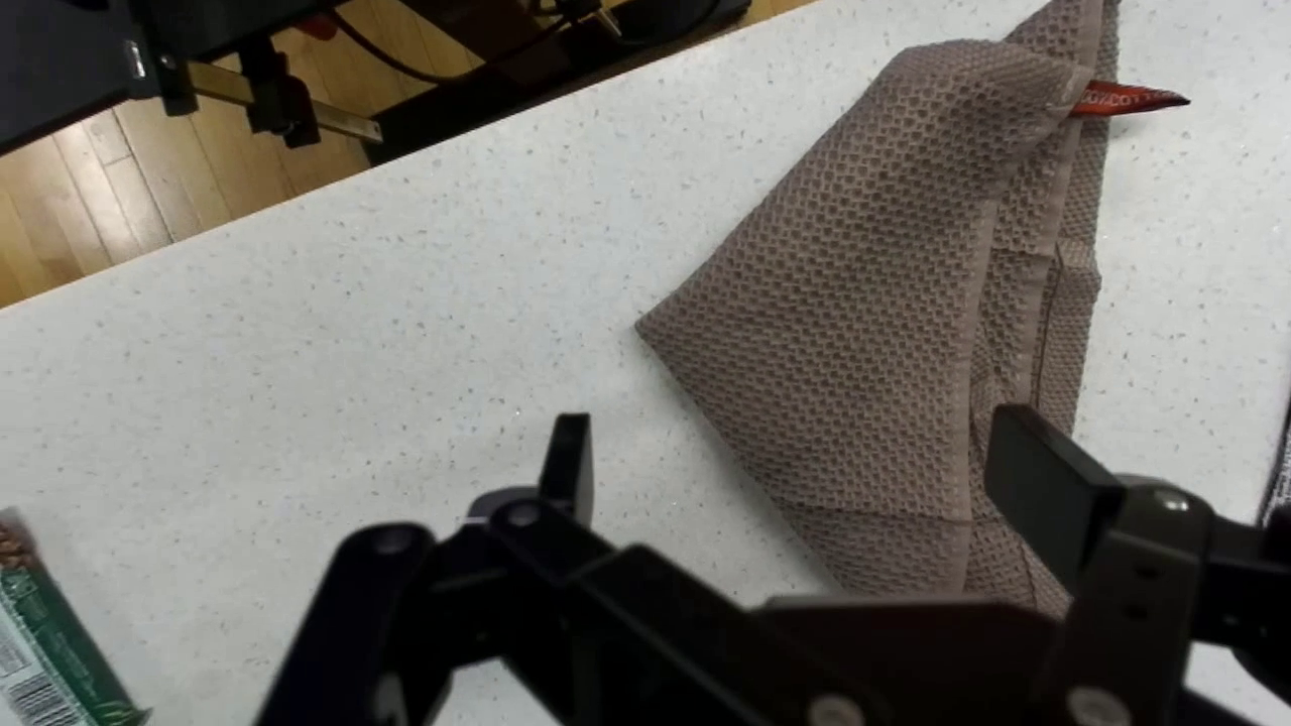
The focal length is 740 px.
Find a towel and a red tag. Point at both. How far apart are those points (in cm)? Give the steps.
Towel: pixel (858, 303), depth ≈ 32.0 cm
Red tag: pixel (1126, 100), depth ≈ 29.7 cm
Difference in the image plane ≈ 12.9 cm
Depth difference = 32.0 - 29.7 = 2.3 cm
Total distance = sqrt(difference in the image plane^2 + depth difference^2) = sqrt(12.9^2 + 2.3^2) = 13.1 cm
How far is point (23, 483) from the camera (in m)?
0.377
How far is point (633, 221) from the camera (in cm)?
33.2
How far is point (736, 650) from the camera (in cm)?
7.8
